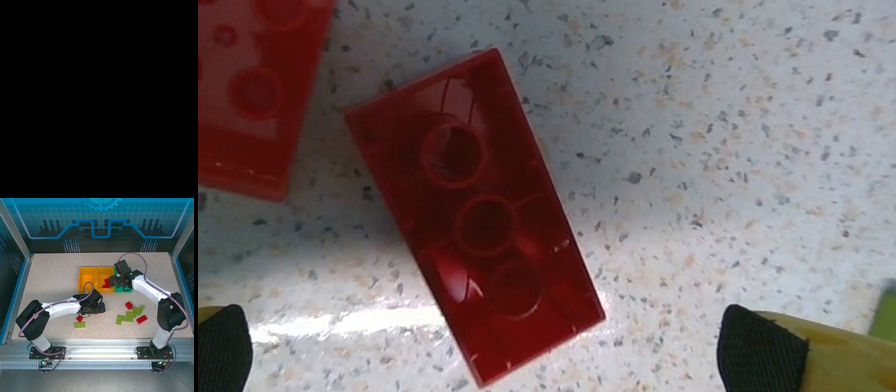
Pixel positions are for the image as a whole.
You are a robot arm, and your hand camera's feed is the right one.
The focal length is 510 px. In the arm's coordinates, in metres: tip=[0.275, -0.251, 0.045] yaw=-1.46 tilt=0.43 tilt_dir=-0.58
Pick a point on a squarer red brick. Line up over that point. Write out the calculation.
Squarer red brick: at (218, 76)
Going straight down, the gripper lands at: (466, 304)
Gap right in the picture ≈ -0.044 m
Gap up in the picture ≈ 0.047 m
Picture right, in the arm's axes = (cos(yaw), sin(yaw)) = (cos(-1.46), sin(-1.46)) = (0.111, -0.994)
Picture up, in the arm's axes = (-sin(yaw), cos(yaw)) = (0.994, 0.111)
Move = gap right · picture right + gap up · picture up = -0.044 · (0.111, -0.994) + 0.047 · (0.994, 0.111) = (0.042, 0.049) m
Target = tip + move = (0.275, -0.251) + (0.042, 0.049) = (0.317, -0.202) m
Length of the move = √(0.042² + 0.049²) = 0.065 m
Lined up before moving (within 0.02 m)? 0.065 ≥ 0.02, so no
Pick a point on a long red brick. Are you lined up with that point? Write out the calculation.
Long red brick: at (475, 229)
Going straight down, the gripper lands at: (466, 304)
Gap right in the picture ≈ 0.002 m
Gap up in the picture ≈ 0.017 m
Picture right, in the arm's axes = (cos(yaw), sin(yaw)) = (cos(-1.46), sin(-1.46)) = (0.111, -0.994)
Picture up, in the arm's axes = (-sin(yaw), cos(yaw)) = (0.994, 0.111)
Move = gap right · picture right + gap up · picture up = 0.002 · (0.111, -0.994) + 0.017 · (0.994, 0.111) = (0.017, 0.000) m
Target = tip + move = (0.275, -0.251) + (0.017, 0.000) = (0.292, -0.251) m
Length of the move = √(0.017² + 0.000²) = 0.017 m
Lined up (within 0.02 m)? 0.017 < 0.02, so yes
